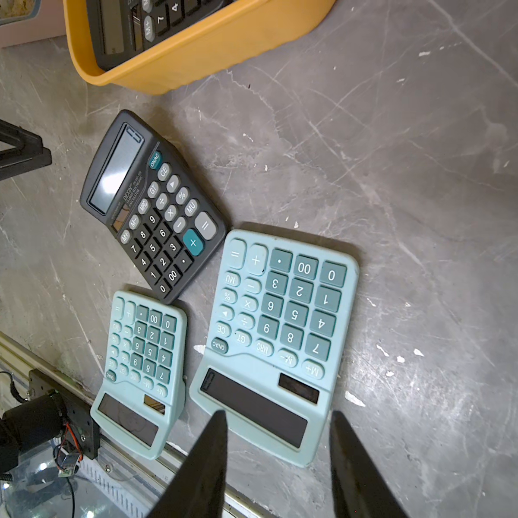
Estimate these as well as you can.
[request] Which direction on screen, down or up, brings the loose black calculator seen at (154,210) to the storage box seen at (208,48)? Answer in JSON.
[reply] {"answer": "up"}
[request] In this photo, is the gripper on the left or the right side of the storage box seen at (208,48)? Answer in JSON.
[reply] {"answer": "right"}
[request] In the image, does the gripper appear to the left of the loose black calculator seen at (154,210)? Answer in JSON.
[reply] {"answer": false}
